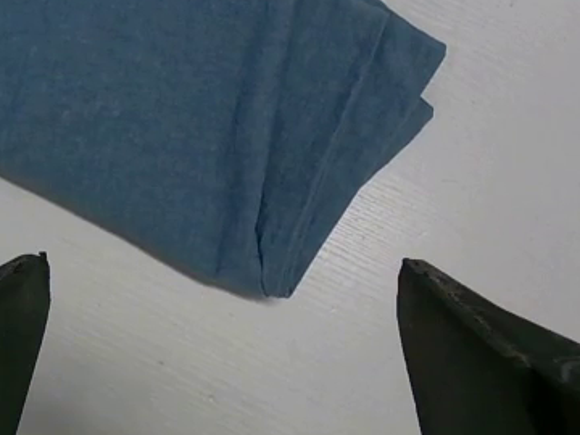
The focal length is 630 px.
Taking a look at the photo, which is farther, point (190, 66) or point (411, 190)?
point (411, 190)

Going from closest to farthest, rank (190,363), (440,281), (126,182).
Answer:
1. (440,281)
2. (126,182)
3. (190,363)

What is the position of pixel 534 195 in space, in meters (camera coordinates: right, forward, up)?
(0.153, 0.410, 0.014)

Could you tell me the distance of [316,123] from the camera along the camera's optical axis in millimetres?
347

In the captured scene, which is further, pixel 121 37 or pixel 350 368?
pixel 350 368

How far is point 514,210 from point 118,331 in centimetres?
25.1

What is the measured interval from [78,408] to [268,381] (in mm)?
105

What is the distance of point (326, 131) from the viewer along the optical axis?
347 millimetres

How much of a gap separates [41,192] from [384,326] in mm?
211

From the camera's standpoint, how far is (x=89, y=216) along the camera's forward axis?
34.1 centimetres

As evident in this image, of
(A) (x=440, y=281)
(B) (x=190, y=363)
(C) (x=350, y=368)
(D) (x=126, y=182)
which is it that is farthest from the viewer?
(C) (x=350, y=368)

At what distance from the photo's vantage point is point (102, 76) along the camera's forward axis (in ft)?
1.06

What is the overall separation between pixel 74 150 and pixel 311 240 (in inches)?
5.33

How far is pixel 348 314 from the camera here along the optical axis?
37.5 centimetres

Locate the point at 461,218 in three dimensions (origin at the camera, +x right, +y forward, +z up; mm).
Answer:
(104, 396, 0)

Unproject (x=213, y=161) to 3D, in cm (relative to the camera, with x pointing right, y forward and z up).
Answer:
(-4.0, 32.8, 2.9)

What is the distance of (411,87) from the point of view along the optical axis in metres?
0.36

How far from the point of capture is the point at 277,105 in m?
0.34

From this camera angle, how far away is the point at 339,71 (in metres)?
0.35

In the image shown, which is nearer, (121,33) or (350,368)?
(121,33)

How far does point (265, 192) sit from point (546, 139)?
0.649 ft

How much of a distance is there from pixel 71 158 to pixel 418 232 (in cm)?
20.6

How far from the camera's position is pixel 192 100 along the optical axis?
32.8 centimetres
